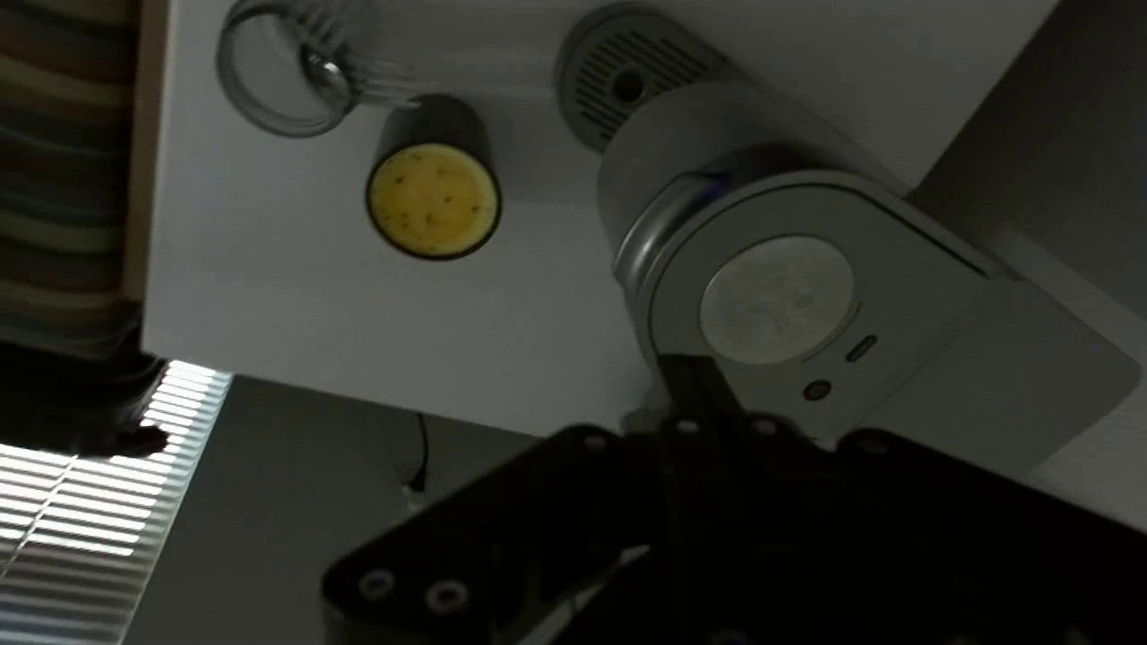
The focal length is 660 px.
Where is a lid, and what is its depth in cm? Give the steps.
Location: (775, 296)
Opposite edges: (700, 325), (853, 277)
Size in the image = sqrt((853 - 700)^2 + (325 - 277)^2) = 160 px
True size ≈ 6.3 cm
Depth = focal length * true size / size in the image = 660 * 6.3 / 160 = 26.0 cm
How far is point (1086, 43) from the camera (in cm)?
72.1
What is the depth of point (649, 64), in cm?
48.9
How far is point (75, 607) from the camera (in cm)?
88.2
